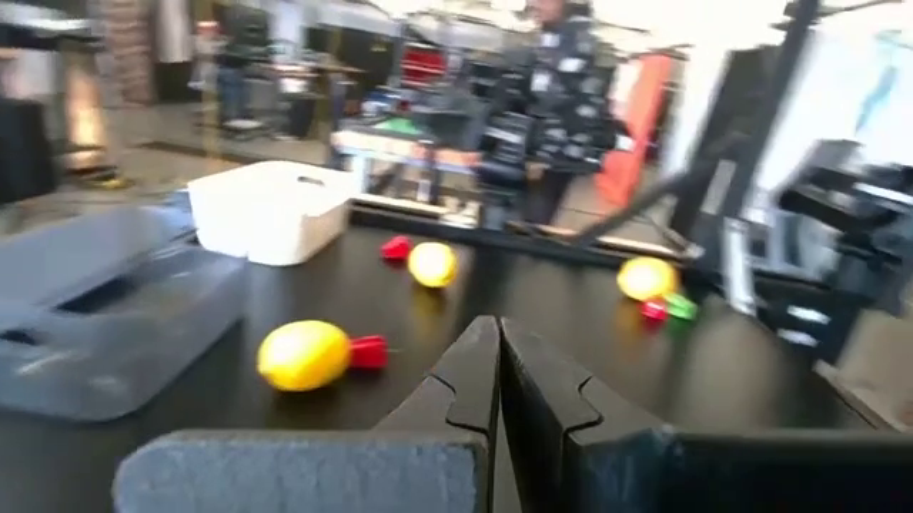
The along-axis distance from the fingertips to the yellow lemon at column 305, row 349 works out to 189 mm.
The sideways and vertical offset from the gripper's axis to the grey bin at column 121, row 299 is 321 mm left and 122 mm down.
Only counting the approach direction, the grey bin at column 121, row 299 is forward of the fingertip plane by 285 mm.
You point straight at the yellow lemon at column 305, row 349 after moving 120 mm left and 116 mm down.
